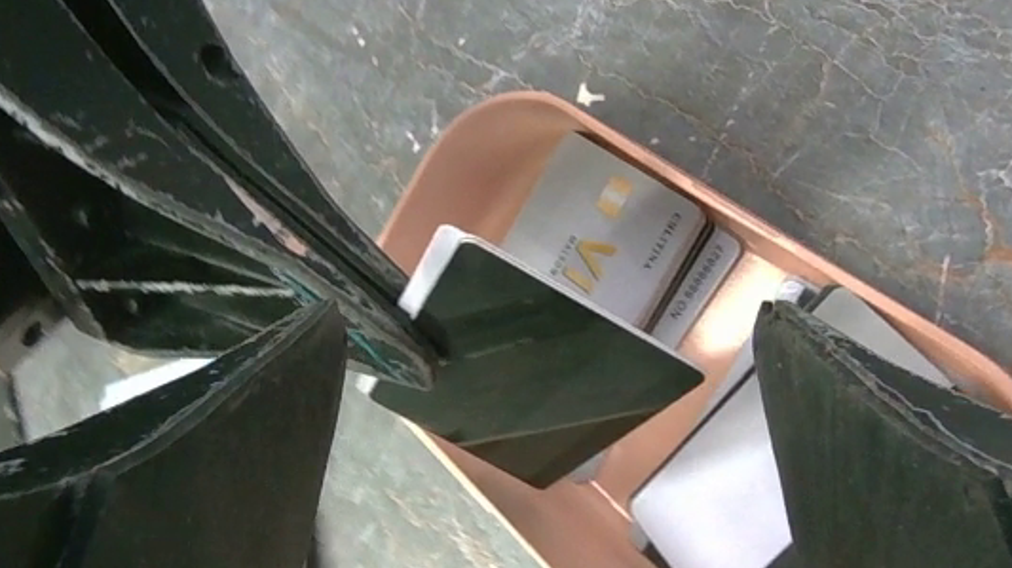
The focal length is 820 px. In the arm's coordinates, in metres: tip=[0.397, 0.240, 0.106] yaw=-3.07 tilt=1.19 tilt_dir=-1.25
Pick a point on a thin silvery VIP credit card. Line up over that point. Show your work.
Thin silvery VIP credit card: at (608, 230)
Where the gripper would land: (589, 325)
Error right in the image: about -0.031 m, ignoring height (the point only appears right of the landing spot because of the viewpoint)
Error up in the image: about 0.036 m
Image right, in the arm's axes = (cos(yaw), sin(yaw)) = (cos(-3.07), sin(-3.07)) = (-0.997, -0.072)
Image up, in the arm's axes = (-sin(yaw), cos(yaw)) = (0.072, -0.997)
Move = error right * image right + error up * image up = -0.031 * (-0.997, -0.072) + 0.036 * (0.072, -0.997) = (0.033, -0.034) m
New position = tip + move = (0.397, 0.240) + (0.033, -0.034) = (0.430, 0.206) m
Length of the move = sqrt(0.033^2 + (-0.034)^2) = 0.047 m
Already lined up (within 0.02 m)? 0.047 >= 0.02, so no
